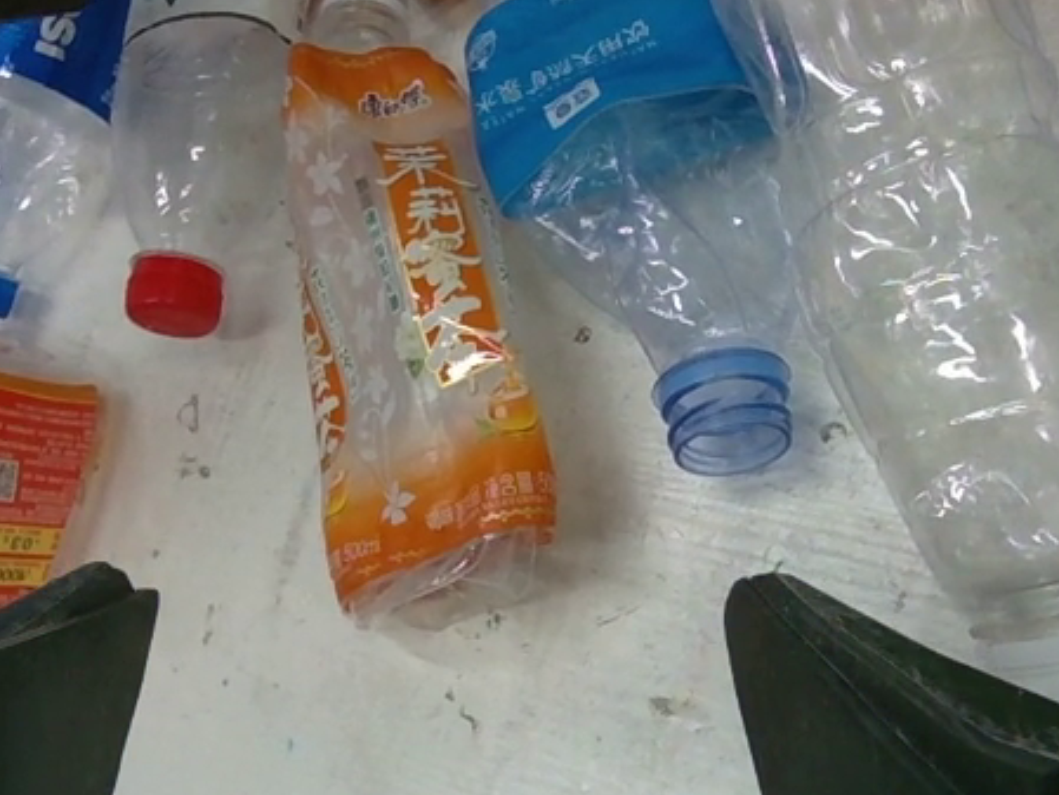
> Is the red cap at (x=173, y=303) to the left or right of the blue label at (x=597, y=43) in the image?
left
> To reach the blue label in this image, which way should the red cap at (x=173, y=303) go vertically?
up
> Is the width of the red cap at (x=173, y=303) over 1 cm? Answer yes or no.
Yes
